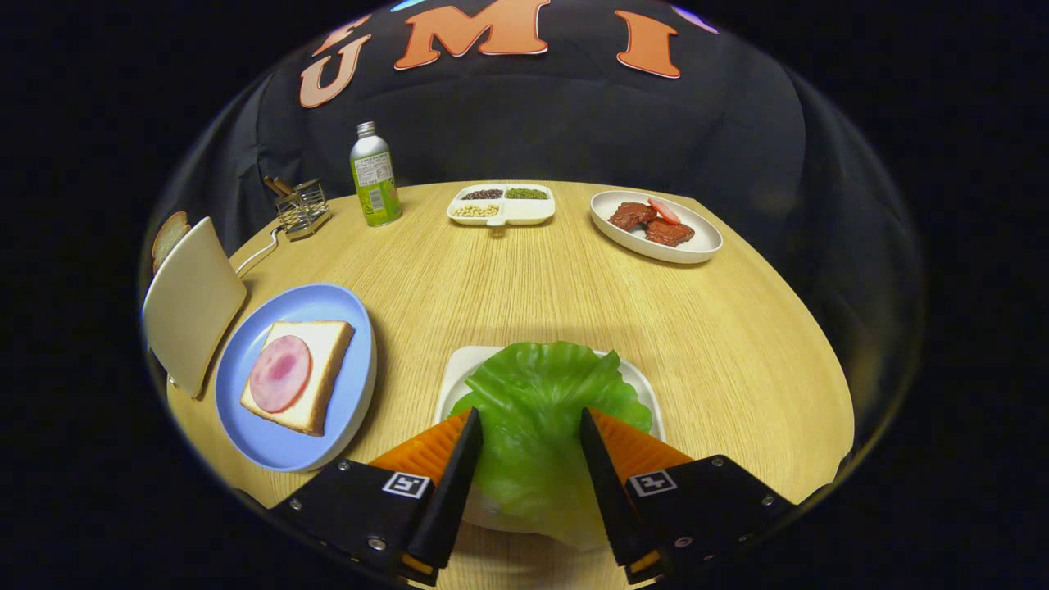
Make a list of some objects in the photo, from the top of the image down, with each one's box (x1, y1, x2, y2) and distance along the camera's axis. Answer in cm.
green bottle: [350, 121, 402, 226]; 30.9 cm
white divided tray: [447, 184, 556, 226]; 36.2 cm
white oval plate: [591, 190, 724, 264]; 32.5 cm
brown meat piece: [609, 202, 657, 231]; 33.2 cm
brown meat piece: [646, 218, 695, 247]; 32.3 cm
white bread slice: [240, 320, 354, 437]; 16.7 cm

